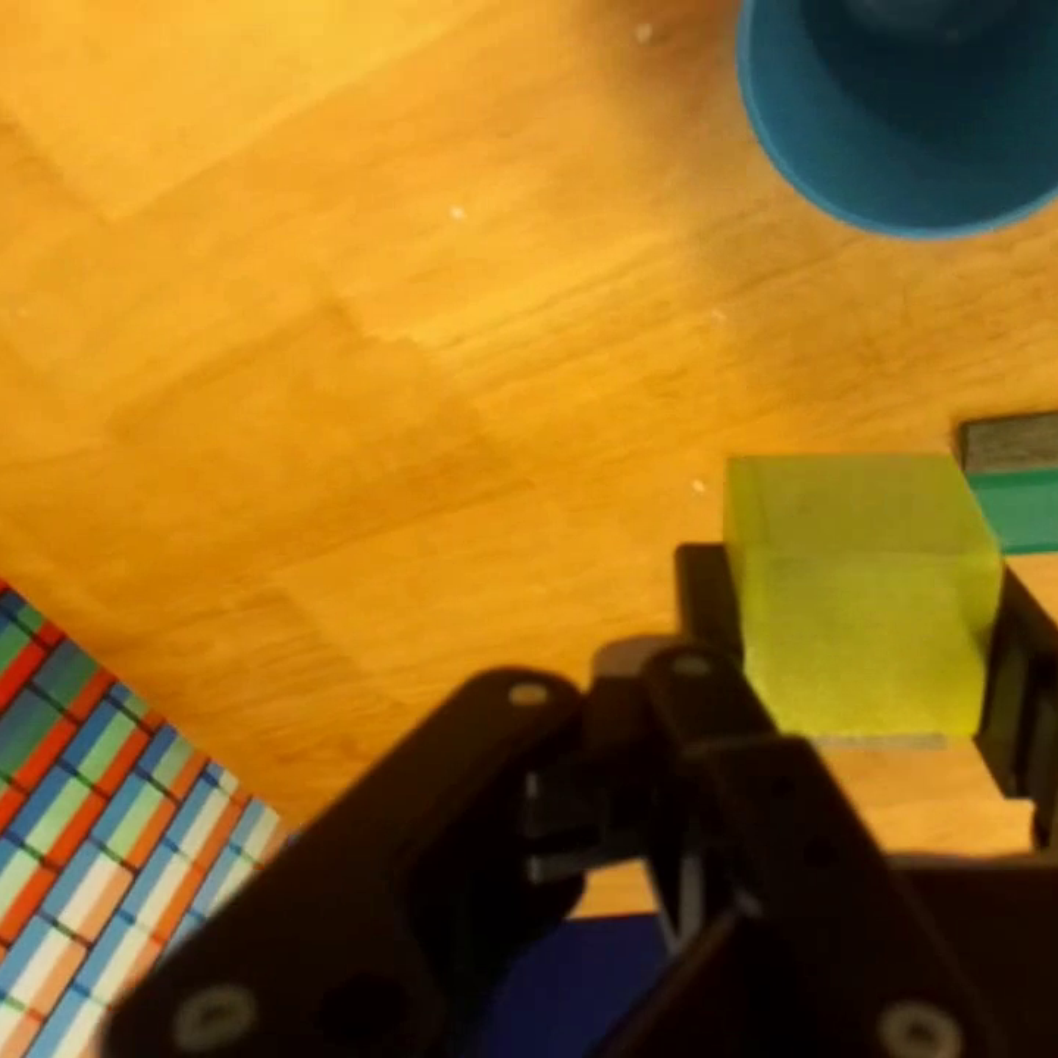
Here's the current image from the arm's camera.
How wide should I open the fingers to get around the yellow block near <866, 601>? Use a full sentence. Side to side, the width of the yellow block near <866, 601> is about 3.5 cm.
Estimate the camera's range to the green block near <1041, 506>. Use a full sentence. The range from the camera to the green block near <1041, 506> is 33.3 cm.
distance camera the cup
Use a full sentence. Measured from the camera, the cup is 22.6 cm away.
